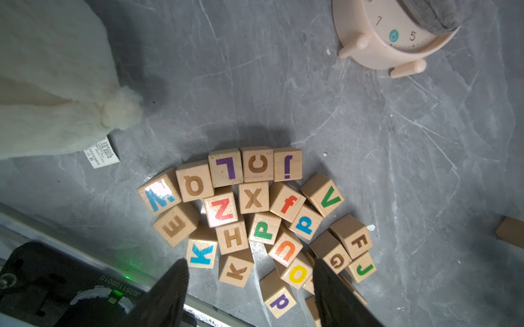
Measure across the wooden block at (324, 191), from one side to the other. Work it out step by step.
Physical size ≈ 3.0 cm
Opposite edges: (311, 203), (334, 184)
Size in the image = sqrt((334 - 311)^2 + (203 - 184)^2) = 30 px
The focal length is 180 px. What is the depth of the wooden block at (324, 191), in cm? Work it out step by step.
Depth = focal length * physical size / size in the image = 180 * 3.0 / 30 = 18.0 cm
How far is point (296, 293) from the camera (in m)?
0.243
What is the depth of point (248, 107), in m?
0.192
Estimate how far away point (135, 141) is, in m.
0.181
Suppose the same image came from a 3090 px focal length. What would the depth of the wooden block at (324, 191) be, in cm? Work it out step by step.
Depth = focal length * physical size / size in the image = 3090 * 3.0 / 30 = 309.0 cm
